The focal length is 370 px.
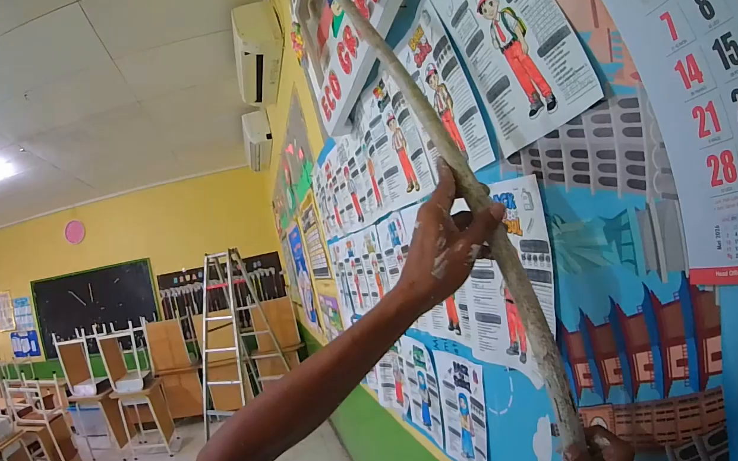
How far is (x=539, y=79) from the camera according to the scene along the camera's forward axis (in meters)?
0.364

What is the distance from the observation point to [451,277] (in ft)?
1.073

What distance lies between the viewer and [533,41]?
0.348 meters

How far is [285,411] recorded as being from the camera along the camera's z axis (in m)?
0.297

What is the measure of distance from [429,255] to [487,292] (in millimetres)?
293

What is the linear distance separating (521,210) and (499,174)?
6.5cm

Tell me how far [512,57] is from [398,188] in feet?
1.534

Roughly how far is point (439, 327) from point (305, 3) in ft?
3.812

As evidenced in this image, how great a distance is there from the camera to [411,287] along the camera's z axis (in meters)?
0.323

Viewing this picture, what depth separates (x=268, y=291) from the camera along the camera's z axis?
17.386ft

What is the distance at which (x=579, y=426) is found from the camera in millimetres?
283

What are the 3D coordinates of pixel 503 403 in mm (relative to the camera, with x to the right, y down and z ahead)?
(252, 303, 570)

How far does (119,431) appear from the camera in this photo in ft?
10.745

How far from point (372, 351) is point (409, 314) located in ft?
0.160

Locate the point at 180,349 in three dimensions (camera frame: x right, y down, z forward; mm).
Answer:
(-2609, 1737, 4503)

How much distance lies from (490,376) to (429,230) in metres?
0.417

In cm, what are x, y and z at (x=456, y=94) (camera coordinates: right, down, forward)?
(14.4, -20.9, 53.7)

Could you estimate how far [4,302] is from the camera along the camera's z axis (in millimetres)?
4579
